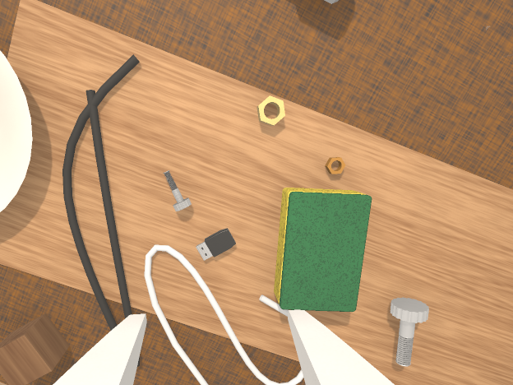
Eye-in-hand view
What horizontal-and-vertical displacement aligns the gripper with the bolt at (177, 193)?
left: 0.030 metres; up: 0.003 metres
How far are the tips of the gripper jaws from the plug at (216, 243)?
0.158 metres
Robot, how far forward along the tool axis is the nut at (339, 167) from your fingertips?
0.166 metres
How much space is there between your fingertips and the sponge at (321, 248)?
0.157 metres
